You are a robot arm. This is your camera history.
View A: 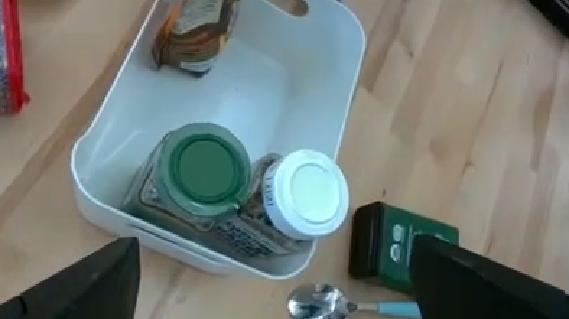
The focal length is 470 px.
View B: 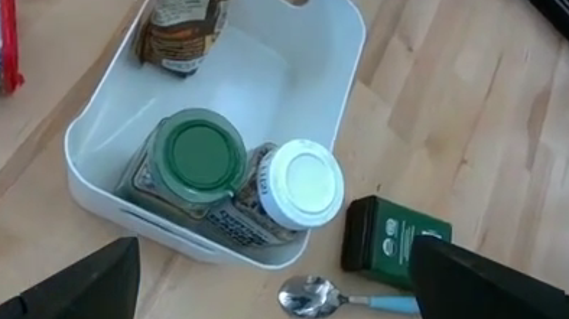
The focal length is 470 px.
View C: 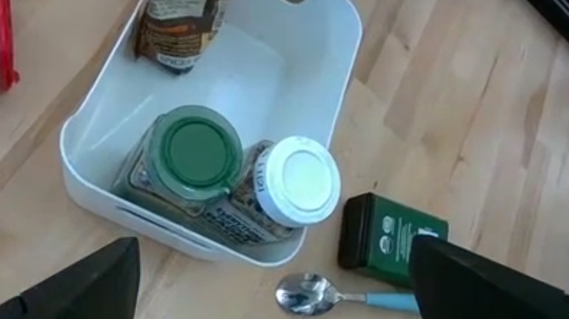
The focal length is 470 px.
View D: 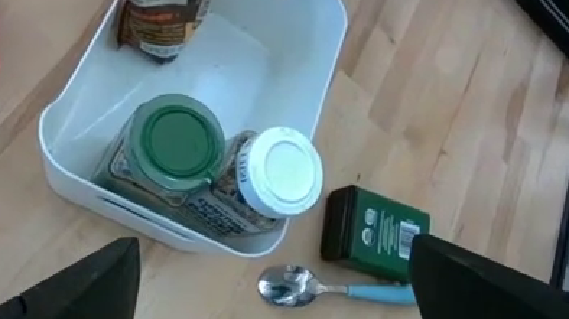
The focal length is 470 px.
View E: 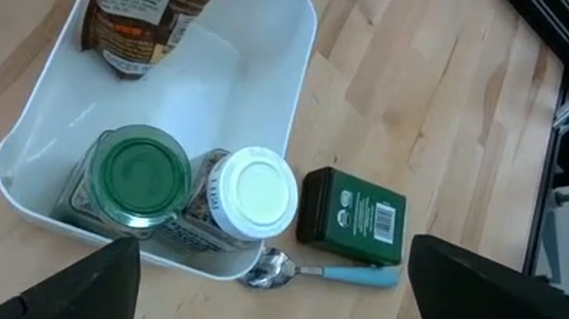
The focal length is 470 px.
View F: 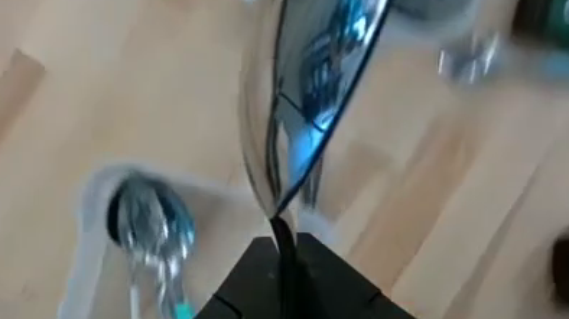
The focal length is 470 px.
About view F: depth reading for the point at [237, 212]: 32.1 cm
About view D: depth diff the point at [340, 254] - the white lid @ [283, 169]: 11.7 cm
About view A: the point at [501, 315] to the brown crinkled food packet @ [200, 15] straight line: 26.3 cm
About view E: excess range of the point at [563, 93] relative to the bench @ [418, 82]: 16.2 cm
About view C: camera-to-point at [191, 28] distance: 29.7 cm
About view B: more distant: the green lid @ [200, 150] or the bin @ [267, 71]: The bin
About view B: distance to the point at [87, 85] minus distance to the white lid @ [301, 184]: 7.1 cm
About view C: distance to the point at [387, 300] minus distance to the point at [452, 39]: -15.3 cm
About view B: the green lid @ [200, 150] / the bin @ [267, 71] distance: 18.2 cm
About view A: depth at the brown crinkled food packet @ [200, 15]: 29.7 cm
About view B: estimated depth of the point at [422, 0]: 50.3 cm
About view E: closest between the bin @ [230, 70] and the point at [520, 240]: The bin @ [230, 70]
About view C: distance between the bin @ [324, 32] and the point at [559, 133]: 35.7 cm
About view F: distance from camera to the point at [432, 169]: 34.8 cm
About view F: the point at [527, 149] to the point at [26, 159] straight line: 35.5 cm
